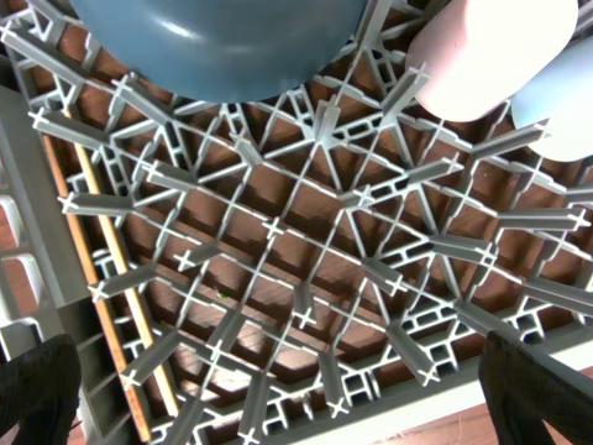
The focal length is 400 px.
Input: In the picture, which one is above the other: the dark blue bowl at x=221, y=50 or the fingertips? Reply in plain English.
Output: In the picture, the dark blue bowl at x=221, y=50 is above the fingertips.
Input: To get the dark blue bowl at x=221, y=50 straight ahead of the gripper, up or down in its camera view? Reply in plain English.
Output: Looks like up.
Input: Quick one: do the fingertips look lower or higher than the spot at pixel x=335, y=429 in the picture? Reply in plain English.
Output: The fingertips are higher in the picture.
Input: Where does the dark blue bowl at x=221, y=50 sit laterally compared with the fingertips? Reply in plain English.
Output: Probably 35 millimetres to the left.
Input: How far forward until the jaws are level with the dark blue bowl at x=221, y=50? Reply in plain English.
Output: The dark blue bowl at x=221, y=50 is 170 millimetres ahead.
